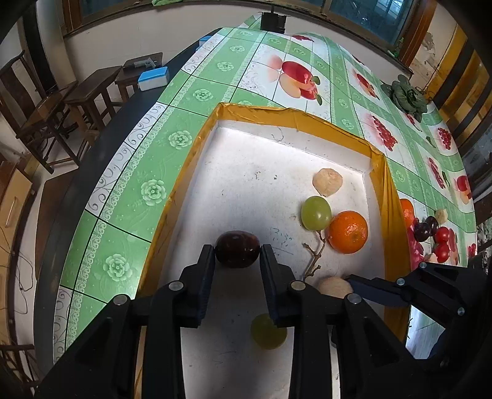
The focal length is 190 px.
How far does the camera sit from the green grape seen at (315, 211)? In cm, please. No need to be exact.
The camera is separated from the green grape seen at (315, 211) by 14 cm.
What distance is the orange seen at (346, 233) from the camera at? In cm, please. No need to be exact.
In this image, the depth of the orange seen at (346, 233) is roughly 13 cm.
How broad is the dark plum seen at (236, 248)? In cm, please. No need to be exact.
Edge to edge, the dark plum seen at (236, 248) spans 3 cm.
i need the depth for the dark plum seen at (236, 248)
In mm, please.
The dark plum seen at (236, 248) appears at a camera distance of 112 mm.
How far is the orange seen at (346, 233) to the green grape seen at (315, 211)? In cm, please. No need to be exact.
As the crow flies, the orange seen at (346, 233) to the green grape seen at (315, 211) is 3 cm.
